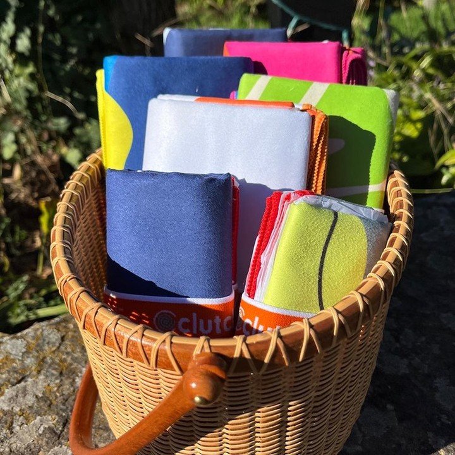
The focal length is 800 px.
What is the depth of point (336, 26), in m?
0.861
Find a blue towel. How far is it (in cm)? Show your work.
Position in the image: (152, 84)
Edge pixels: (102, 126), (249, 59)
Size in the image = √((249 - 102)² + (126 - 59)²) = 162 px
Actual size ≈ 14.3 cm
Depth = focal length × actual size / size in the image = 800 × 14.3 / 162 = 70.6 cm
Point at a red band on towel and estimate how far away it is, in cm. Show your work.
Position in the image: (177, 315)
Edge pixels: (104, 302), (232, 322)
Size in the image = √((232 - 104)² + (322 - 302)²) = 130 px
Actual size ≈ 9.7 cm
Depth = focal length × actual size / size in the image = 800 × 9.7 / 130 = 59.7 cm
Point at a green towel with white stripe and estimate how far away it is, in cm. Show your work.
Position in the image: (345, 131)
Edge pixels: (245, 74), (387, 172)
Size in the image = √((387 - 245)² + (172 - 74)²) = 173 px
Actual size ≈ 14.5 cm
Depth = focal length × actual size / size in the image = 800 × 14.5 / 173 = 67.1 cm
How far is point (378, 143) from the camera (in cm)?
66.6
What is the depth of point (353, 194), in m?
0.678
